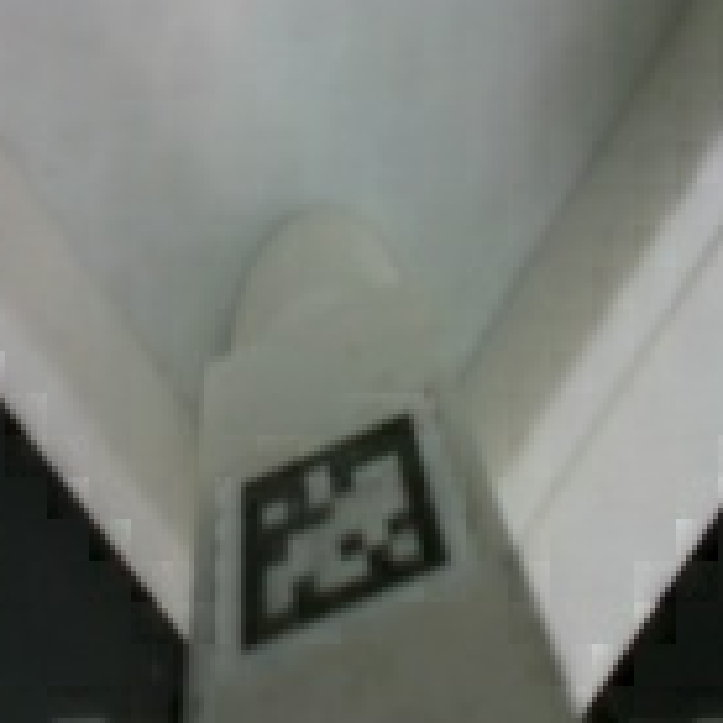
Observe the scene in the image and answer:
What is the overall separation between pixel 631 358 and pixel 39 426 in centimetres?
8.5

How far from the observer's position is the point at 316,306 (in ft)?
0.386

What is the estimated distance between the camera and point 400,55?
13.6 centimetres

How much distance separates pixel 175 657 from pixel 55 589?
23 millimetres

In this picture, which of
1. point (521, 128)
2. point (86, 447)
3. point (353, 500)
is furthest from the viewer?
point (521, 128)

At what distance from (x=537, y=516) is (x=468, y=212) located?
0.108ft

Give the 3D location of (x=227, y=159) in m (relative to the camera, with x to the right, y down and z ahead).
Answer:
(-0.022, -0.019, 0.136)

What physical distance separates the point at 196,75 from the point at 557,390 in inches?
2.49

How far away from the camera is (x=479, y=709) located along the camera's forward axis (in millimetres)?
61

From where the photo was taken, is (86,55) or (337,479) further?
(86,55)

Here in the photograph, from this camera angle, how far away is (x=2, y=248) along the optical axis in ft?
0.384

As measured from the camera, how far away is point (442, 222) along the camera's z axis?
142 millimetres

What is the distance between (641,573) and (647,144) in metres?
0.038

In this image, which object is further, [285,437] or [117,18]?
[117,18]

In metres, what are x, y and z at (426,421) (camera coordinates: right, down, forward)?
(0.007, 0.004, 0.088)

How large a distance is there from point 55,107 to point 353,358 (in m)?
0.060

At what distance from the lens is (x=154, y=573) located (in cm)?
12.0

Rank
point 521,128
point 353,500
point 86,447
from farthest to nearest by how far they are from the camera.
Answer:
point 521,128 > point 86,447 > point 353,500

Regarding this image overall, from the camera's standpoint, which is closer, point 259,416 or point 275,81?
point 259,416

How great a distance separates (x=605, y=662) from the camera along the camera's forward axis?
133 millimetres

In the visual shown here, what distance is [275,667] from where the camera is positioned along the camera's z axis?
0.069m

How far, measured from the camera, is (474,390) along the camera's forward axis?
0.468ft

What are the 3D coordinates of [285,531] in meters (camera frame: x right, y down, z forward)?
(-0.008, 0.010, 0.082)
